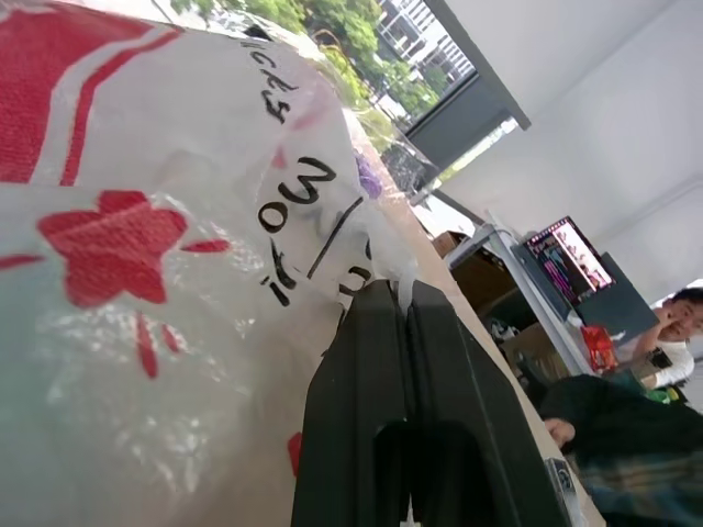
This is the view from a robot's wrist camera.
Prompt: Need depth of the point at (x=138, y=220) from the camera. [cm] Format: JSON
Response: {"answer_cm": 8.4}

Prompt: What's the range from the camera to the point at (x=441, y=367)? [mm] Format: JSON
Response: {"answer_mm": 66}

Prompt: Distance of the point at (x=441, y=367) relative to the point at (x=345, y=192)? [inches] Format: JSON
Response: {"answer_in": 2.4}

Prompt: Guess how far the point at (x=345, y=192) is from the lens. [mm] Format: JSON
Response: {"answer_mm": 114}

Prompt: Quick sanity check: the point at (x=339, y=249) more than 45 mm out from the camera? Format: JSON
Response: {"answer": true}

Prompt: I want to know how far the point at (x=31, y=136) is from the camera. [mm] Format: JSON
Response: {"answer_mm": 91}

